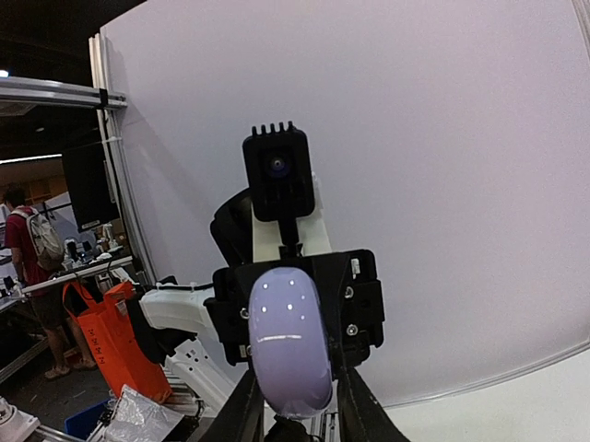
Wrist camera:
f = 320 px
<question>The spot at (442, 72) is how far from the camera?</question>
<answer>Close to 45.5 centimetres.</answer>
<question>The spot at (434, 167) is how far from the camera?</question>
<answer>Close to 49.7 centimetres.</answer>
<question>The spot at (479, 100) is how far from the camera?</question>
<answer>Close to 45.7 centimetres.</answer>
<question>The spot at (290, 159) is how far from the camera?</question>
<answer>Close to 17.4 centimetres.</answer>
<question>The spot at (69, 343) is how far from the camera?</question>
<answer>Close to 259.3 centimetres.</answer>
<question>The spot at (439, 410) is how far from the camera?</question>
<answer>Close to 50.5 centimetres.</answer>
<question>how far away is the spot at (486, 305) from the camera in this shot</question>
<answer>The depth is 53.7 centimetres.</answer>
<question>Measure how far the spot at (69, 343) and the spot at (290, 159) are from each other.</question>
<answer>My estimate is 368.7 centimetres.</answer>
